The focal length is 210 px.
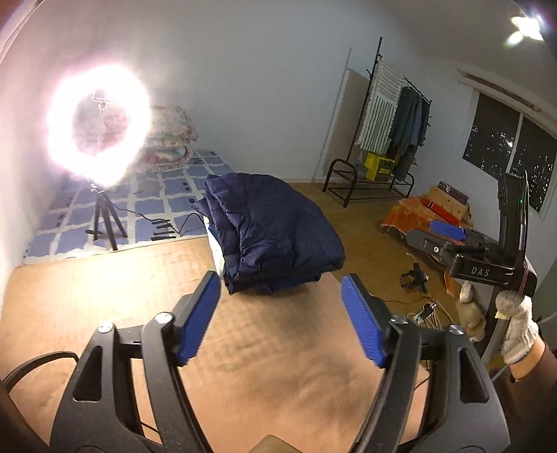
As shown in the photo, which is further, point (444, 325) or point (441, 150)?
point (441, 150)

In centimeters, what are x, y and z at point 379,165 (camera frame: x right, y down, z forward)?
(108.4, -58.1, 205.5)

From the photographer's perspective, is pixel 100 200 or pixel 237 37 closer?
pixel 100 200

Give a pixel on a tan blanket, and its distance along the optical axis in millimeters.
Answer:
[244, 355], 346 millimeters

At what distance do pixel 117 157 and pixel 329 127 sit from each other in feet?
6.581

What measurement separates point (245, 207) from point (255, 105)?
1.345 metres

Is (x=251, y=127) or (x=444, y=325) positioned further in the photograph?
(x=251, y=127)

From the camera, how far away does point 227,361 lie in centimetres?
33.1

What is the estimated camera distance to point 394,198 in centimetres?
258.3

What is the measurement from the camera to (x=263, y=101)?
1530mm

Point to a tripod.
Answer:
(104, 223)

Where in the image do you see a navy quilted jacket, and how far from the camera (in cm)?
(275, 237), 44.3 cm

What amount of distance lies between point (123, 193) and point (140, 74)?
0.883 meters

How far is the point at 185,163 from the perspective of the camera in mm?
1097

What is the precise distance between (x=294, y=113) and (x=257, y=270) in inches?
67.01

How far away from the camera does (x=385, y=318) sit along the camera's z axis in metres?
0.078

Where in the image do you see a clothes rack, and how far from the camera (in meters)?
(390, 139), 2.013 meters

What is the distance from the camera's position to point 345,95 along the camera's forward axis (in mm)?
1877

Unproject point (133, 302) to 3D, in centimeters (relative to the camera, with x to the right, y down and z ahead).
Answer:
(-32.3, 18.4, 37.7)

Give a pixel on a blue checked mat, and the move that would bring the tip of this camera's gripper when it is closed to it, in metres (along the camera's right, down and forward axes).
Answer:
[164,185], offset (-0.527, -0.198, 0.759)

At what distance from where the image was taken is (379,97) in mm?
1610

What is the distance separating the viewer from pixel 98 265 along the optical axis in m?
0.417
